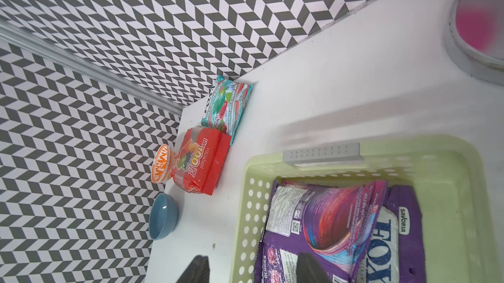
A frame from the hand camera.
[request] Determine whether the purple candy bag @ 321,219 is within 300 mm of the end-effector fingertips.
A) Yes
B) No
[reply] A
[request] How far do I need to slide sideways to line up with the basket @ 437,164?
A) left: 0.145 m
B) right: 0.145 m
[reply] B
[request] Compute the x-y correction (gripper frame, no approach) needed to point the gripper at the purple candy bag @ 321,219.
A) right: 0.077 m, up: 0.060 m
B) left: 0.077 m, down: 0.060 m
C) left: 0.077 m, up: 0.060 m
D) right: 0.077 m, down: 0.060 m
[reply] D
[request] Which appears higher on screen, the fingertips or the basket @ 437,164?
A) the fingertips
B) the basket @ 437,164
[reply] B
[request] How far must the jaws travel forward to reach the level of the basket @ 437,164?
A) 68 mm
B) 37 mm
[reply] A
